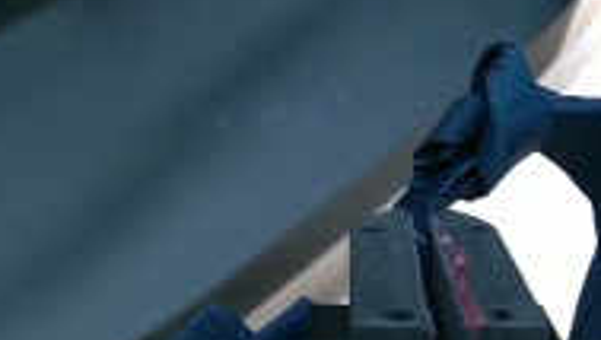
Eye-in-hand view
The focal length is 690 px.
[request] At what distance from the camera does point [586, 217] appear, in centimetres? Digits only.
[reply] 20.4
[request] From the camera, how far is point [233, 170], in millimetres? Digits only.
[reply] 215
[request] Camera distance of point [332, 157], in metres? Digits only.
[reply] 0.217
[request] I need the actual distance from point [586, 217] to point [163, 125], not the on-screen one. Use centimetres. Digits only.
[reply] 13.5
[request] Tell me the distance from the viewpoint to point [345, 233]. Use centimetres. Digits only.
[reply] 19.7
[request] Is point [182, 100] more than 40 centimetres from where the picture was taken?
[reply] No
